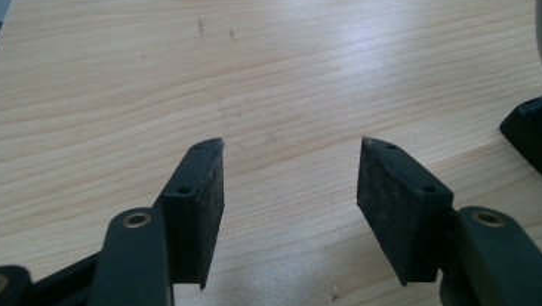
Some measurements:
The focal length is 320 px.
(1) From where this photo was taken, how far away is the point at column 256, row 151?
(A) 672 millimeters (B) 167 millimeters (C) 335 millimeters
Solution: (B)
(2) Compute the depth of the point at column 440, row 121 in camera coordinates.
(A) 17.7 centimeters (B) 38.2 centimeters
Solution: (A)
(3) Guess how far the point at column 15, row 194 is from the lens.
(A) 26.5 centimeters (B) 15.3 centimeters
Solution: (B)
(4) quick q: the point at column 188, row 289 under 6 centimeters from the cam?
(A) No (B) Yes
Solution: (A)
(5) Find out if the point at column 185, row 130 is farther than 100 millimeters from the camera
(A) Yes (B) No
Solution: (A)
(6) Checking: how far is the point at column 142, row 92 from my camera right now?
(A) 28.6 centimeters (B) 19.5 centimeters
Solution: (B)
